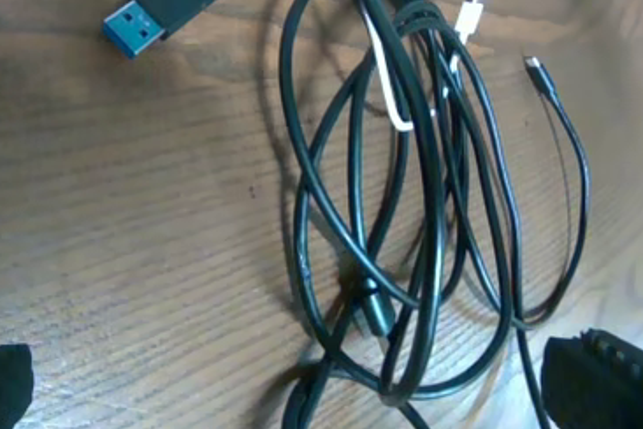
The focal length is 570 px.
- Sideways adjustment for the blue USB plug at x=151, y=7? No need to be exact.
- Left: 4 cm.
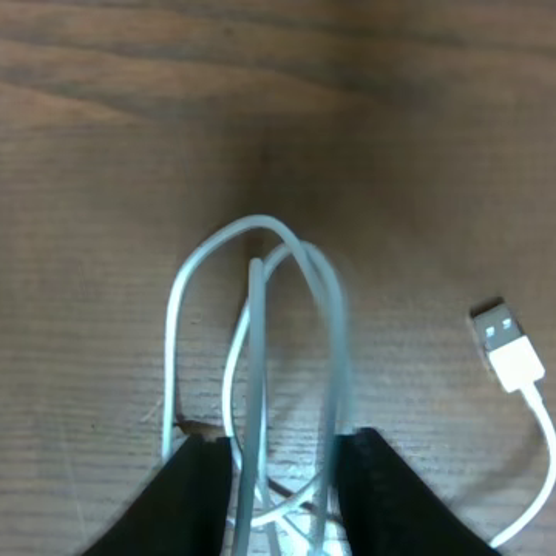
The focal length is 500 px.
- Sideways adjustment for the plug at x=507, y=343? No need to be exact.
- Right: 8 cm.
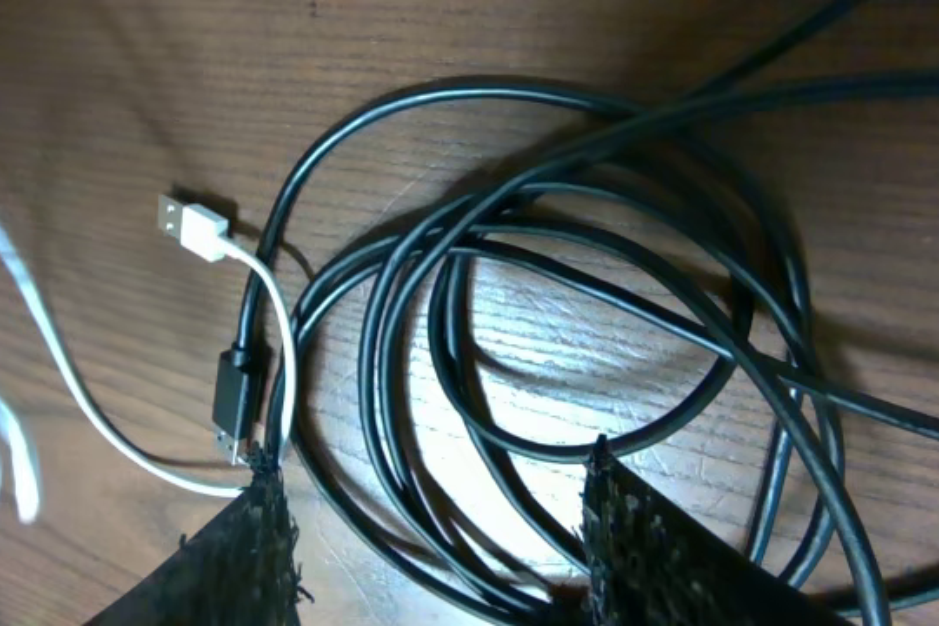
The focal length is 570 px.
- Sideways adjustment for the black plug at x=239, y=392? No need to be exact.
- Left: 6 cm.
